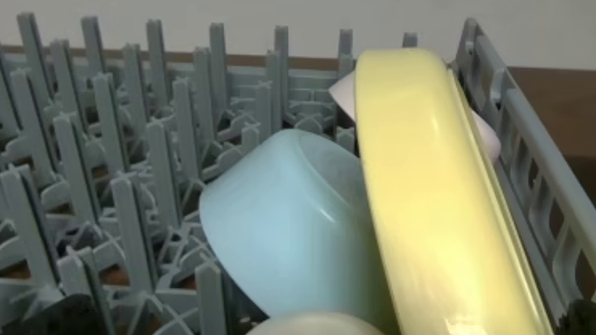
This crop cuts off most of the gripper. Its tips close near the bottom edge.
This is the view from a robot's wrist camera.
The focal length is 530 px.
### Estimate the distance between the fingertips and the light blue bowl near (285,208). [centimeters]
10.7

